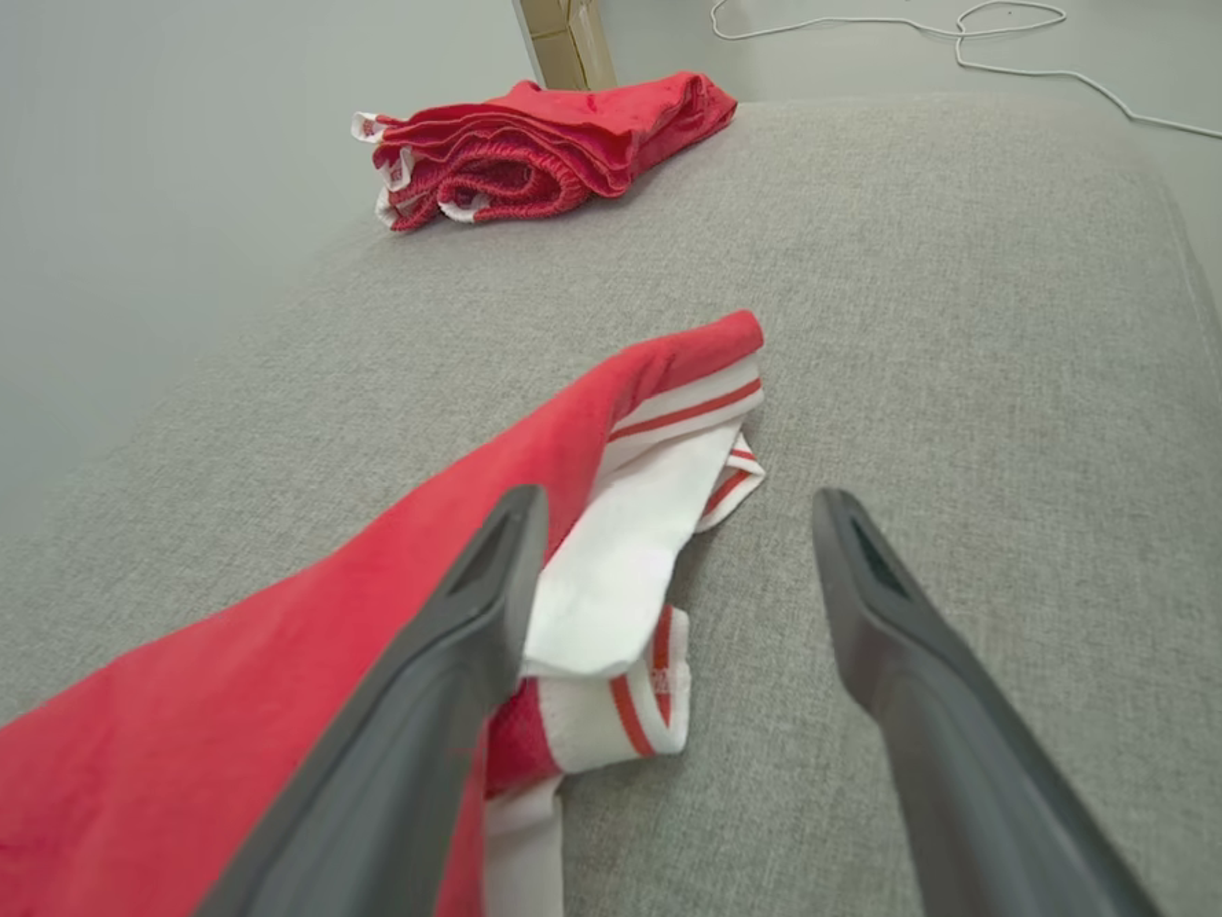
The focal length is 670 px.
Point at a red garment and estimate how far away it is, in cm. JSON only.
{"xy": [509, 156], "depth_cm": 33.4}
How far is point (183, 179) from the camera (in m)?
0.583
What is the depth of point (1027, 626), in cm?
16.2
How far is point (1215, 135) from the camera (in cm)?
99.0
